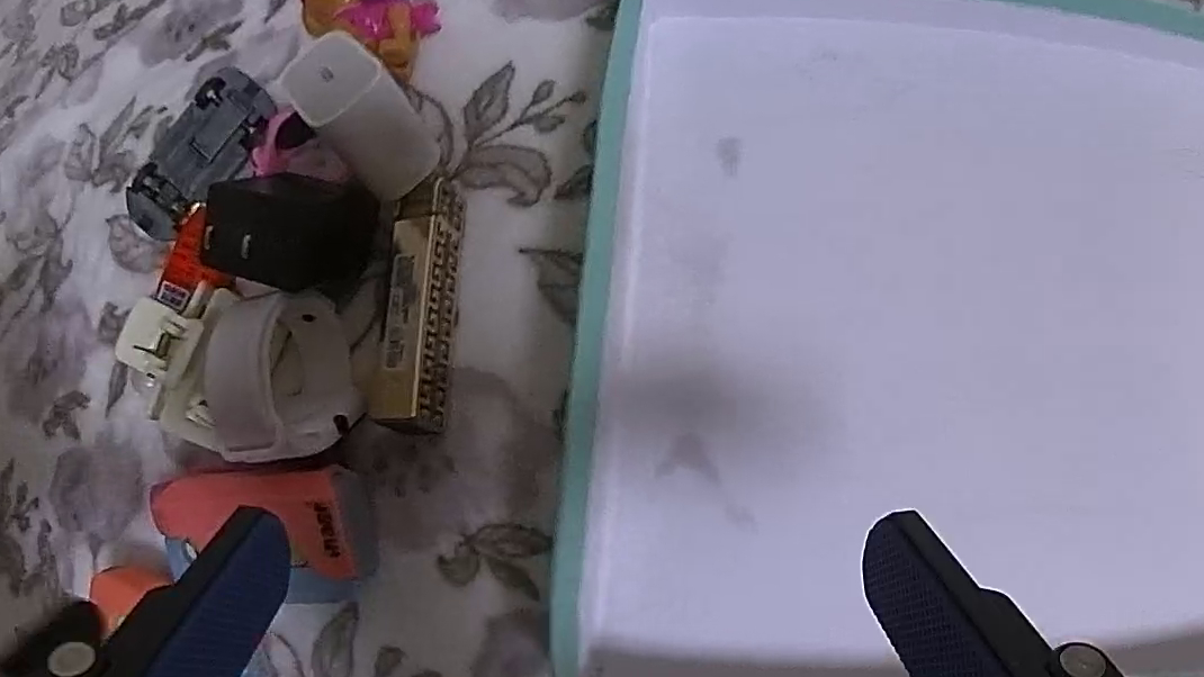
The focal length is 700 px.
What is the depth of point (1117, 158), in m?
0.185
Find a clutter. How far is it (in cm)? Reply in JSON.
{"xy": [411, 382], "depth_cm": 19.4}
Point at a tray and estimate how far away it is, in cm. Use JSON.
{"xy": [1005, 255], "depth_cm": 18.5}
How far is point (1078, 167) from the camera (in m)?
0.188
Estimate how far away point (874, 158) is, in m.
0.205
